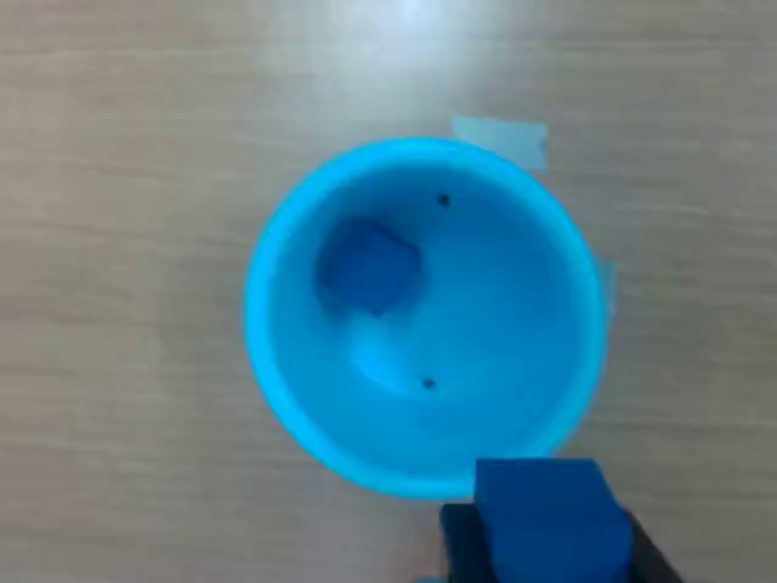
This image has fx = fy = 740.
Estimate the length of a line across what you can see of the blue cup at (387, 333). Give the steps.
Real size ≈ 10.0 cm
Edges: (265, 396), (580, 236)
Size in the image = √((580 − 265)² + (396 − 236)²) = 353 px
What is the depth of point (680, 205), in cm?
26.0
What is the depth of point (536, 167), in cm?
26.6
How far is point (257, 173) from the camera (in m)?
0.28
